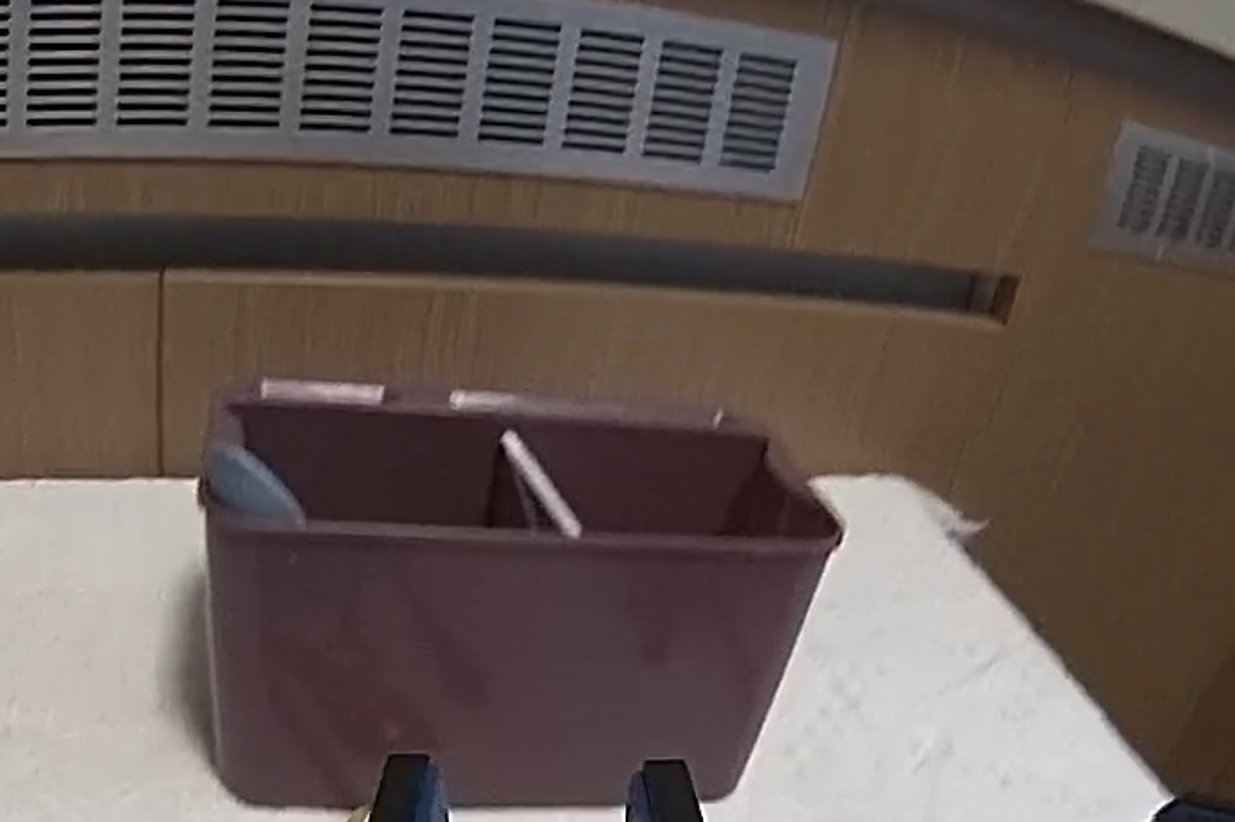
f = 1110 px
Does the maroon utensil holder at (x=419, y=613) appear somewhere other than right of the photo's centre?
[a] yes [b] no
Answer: [a] yes
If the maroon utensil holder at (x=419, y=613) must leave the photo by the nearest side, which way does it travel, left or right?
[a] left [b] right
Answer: [a] left
